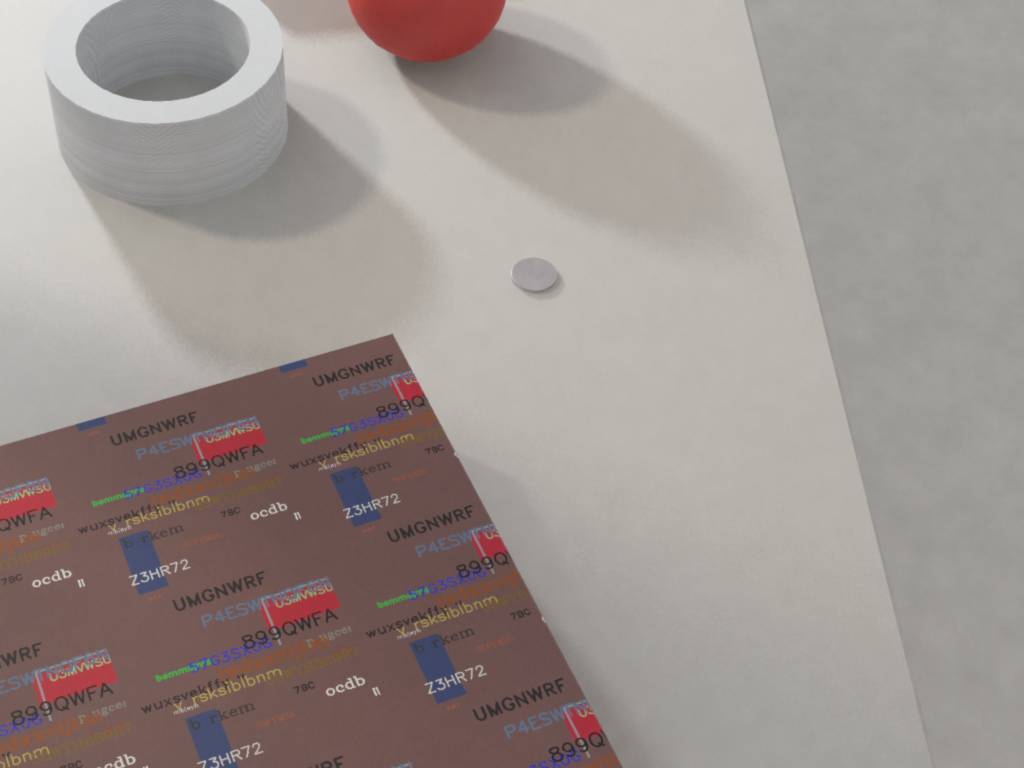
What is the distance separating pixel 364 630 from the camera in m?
0.617

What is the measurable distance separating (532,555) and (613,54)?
30.3cm

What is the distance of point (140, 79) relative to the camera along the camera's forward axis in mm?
876

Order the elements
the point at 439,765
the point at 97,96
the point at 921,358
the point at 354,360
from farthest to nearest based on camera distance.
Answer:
1. the point at 921,358
2. the point at 97,96
3. the point at 354,360
4. the point at 439,765

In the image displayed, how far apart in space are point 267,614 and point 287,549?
27 mm

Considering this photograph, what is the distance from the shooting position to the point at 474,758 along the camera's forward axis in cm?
58.7

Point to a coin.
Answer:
(534, 275)

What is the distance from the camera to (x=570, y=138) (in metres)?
0.864

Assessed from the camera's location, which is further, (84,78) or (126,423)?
(84,78)

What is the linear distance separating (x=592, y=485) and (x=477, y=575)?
0.356 feet

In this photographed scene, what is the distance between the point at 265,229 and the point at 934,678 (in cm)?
102.4

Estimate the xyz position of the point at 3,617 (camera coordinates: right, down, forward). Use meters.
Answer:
(-0.167, 0.077, 0.614)

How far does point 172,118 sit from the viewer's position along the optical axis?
31.03 inches

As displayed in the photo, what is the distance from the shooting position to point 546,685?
606 mm

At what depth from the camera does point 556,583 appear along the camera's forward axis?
2.291 feet

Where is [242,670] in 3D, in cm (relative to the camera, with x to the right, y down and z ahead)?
(-8.7, 9.3, 60.5)

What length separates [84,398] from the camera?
747mm

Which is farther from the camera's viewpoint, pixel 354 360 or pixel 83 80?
pixel 83 80
